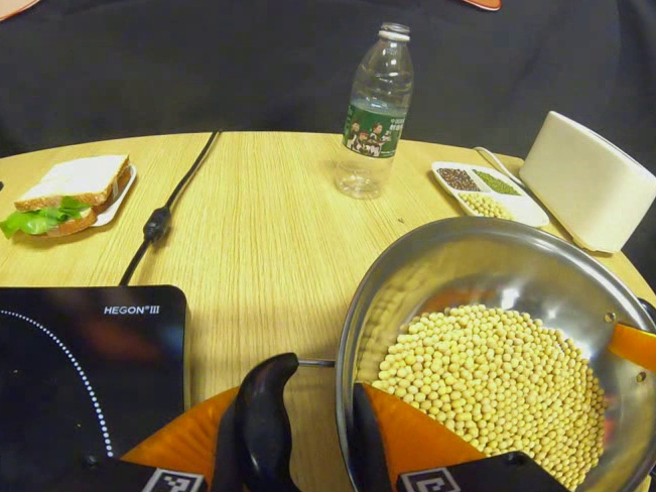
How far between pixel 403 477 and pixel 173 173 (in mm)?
414

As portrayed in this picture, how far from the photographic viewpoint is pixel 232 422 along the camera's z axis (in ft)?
0.330

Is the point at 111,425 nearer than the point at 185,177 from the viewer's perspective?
Yes

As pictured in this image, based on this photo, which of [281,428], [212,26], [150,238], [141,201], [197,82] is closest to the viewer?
[281,428]

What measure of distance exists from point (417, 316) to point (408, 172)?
0.970 feet

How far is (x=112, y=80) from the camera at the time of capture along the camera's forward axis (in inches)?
15.84

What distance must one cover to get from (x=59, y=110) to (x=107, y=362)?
2.006 ft

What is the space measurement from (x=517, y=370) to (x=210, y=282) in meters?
0.257

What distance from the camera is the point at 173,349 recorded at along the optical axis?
147 millimetres

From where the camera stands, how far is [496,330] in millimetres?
231

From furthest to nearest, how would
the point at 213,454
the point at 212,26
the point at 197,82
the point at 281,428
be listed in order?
the point at 197,82
the point at 212,26
the point at 281,428
the point at 213,454

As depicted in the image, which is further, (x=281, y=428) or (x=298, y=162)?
(x=298, y=162)

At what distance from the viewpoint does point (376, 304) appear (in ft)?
0.582

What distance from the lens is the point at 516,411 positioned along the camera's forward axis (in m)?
0.172

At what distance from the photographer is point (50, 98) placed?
380mm

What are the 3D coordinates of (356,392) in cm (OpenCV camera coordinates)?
(1.3, 7.1, 12.4)

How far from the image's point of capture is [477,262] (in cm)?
23.8

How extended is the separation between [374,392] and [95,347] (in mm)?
147

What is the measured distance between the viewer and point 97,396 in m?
0.112

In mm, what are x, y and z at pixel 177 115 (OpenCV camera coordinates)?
(-264, -270, 491)

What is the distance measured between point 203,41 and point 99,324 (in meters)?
0.510

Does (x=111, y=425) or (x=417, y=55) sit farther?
(x=417, y=55)

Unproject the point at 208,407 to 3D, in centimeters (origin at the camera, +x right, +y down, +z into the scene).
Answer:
(-4.8, 7.6, 11.0)
